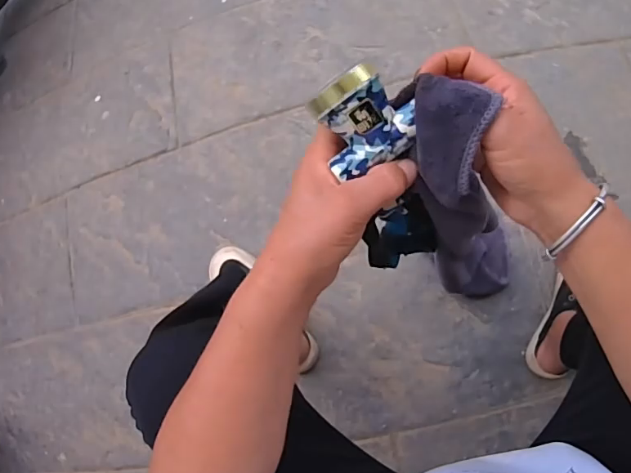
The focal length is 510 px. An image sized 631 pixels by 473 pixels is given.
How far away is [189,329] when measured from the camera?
1.447ft

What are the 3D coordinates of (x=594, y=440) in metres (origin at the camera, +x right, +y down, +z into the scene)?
(0.240, 0.173, 0.361)

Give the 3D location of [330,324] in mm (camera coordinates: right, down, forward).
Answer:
(25, 145, 824)

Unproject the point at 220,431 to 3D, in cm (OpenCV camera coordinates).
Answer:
(-6.3, 12.7, 30.9)

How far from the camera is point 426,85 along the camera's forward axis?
0.28 m

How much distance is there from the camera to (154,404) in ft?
1.33

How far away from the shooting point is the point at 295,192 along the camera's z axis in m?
0.32

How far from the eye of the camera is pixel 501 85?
0.28m

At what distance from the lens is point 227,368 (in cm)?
30.6

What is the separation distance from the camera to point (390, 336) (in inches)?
31.56

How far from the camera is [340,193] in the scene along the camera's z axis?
0.29 meters

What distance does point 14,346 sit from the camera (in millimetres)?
977
